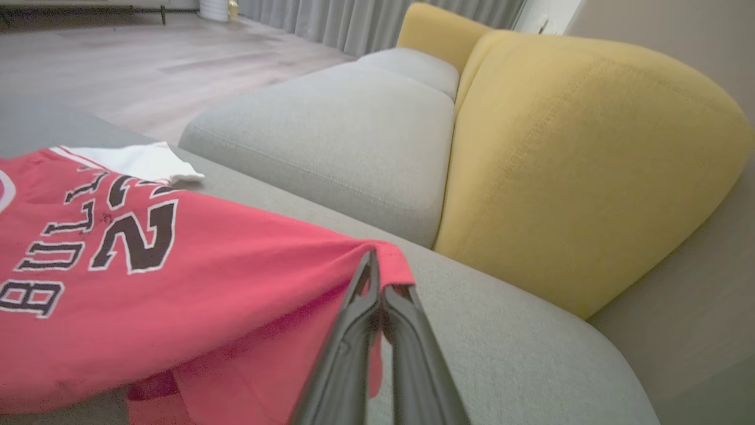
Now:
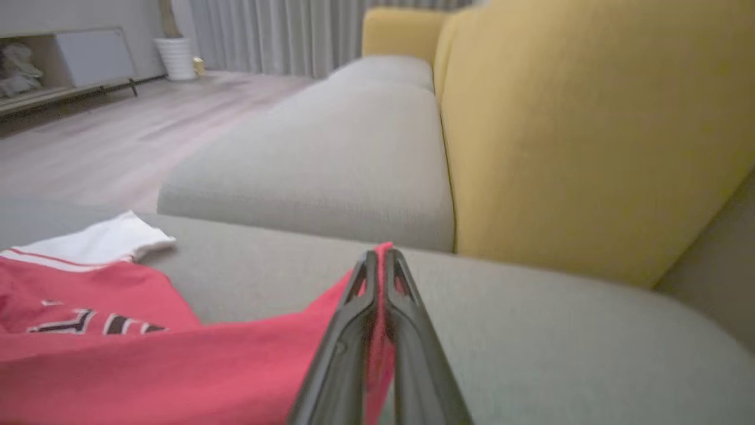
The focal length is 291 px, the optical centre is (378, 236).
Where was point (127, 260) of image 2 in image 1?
[165, 182]
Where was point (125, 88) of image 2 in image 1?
[154, 13]
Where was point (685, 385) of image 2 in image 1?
[575, 383]
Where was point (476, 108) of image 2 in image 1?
[483, 130]
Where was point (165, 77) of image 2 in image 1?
[196, 12]
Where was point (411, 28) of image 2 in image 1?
[450, 32]
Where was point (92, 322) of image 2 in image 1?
[136, 224]
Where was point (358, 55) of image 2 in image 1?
[393, 44]
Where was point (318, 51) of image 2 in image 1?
[355, 28]
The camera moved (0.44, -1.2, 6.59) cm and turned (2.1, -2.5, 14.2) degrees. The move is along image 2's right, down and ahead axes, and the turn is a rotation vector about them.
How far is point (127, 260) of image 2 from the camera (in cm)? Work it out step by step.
Match in image 1: (165, 182)
Lens distortion: small
Corrected for the turn = (165, 182) rotated by (-2.1, 2.5, -14.2) degrees = (179, 245)
Shift in x = 179 - 127 = 52 px
Pixels from centre = 179 - 378 = -199 px
Depth = (focal length · move right - pixels from centre · move ahead) / shift = (291 · 0.44 - (-199) · 6.59) / 52 = (128.04 - (-1311.41)) / 52 = 1439.45 / 52 = 27.7 cm
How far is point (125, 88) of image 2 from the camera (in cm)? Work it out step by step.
Match in image 1: (154, 13)
Lens distortion: too large to triangulate
Estimated depth ≈ 247.2 cm
